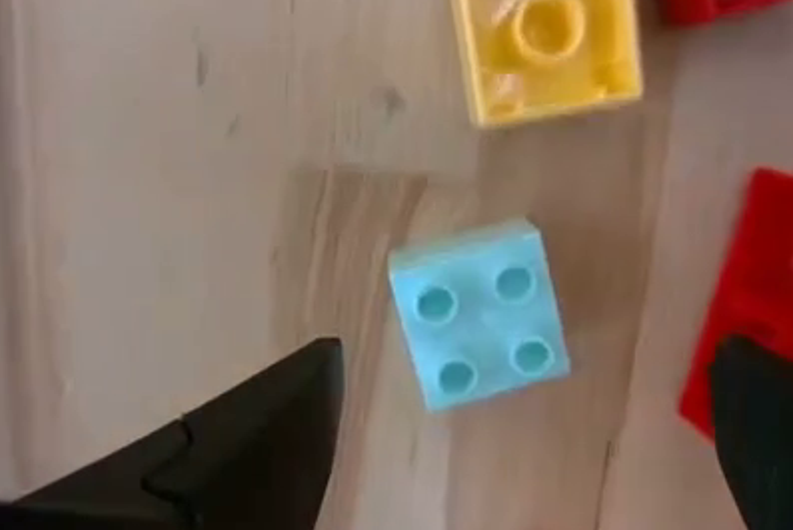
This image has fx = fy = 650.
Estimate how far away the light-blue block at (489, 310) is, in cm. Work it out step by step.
Physical span ≈ 3.1 cm
Endpoints: (403, 334), (554, 293)
Span in pixels = sqrt((554 - 403)^2 + (334 - 293)^2) = 156 px
Distance from the camera = focal length * physical span / span in pixels = 650 * 3.1 / 156 = 12.9 cm
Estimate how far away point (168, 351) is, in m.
0.145
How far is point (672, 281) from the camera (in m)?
0.154
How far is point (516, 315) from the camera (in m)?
0.131
